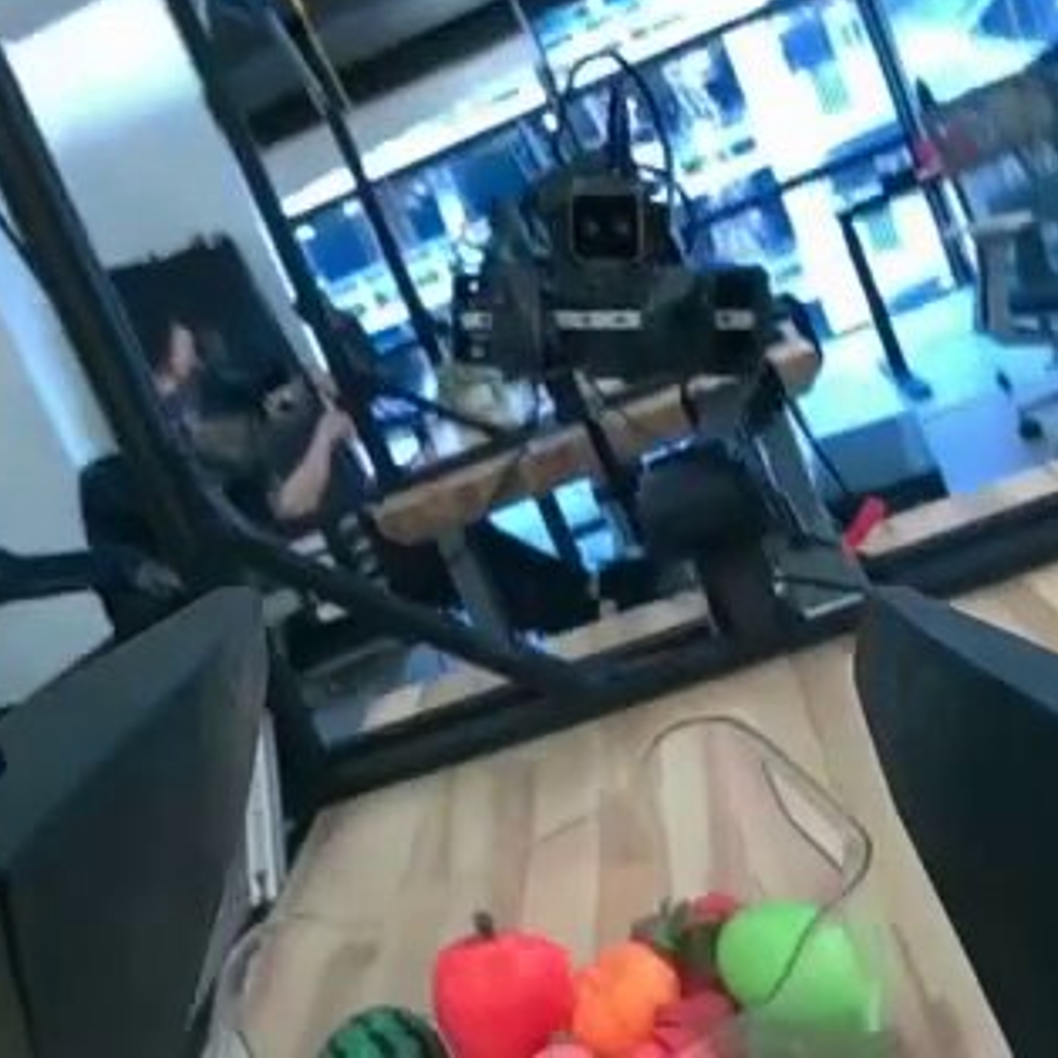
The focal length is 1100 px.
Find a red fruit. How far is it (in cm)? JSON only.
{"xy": [503, 972], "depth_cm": 44.3}
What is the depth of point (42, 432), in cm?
307.4
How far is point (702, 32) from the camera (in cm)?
363.7
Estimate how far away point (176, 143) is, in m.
3.22
